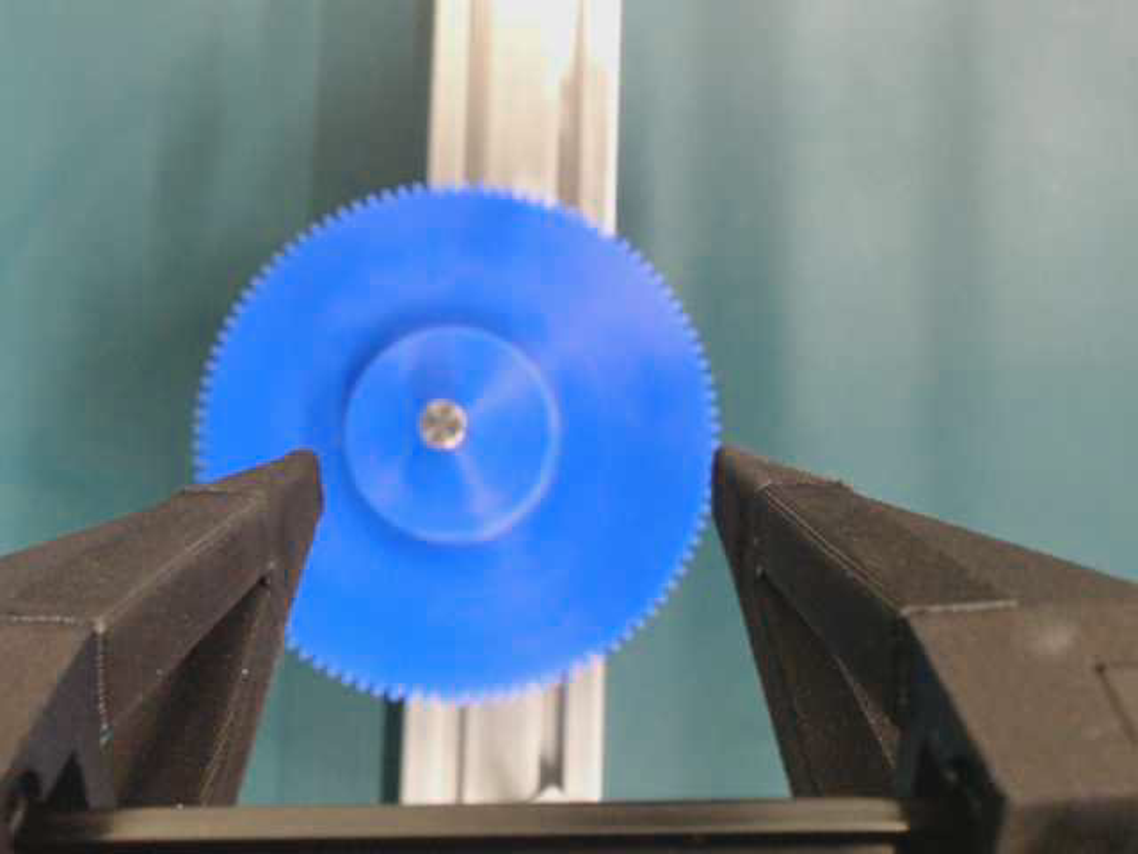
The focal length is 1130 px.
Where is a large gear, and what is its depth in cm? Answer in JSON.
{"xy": [488, 369], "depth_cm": 31.6}
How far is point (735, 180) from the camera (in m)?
0.387
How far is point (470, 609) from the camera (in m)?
0.316
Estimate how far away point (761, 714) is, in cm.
36.2
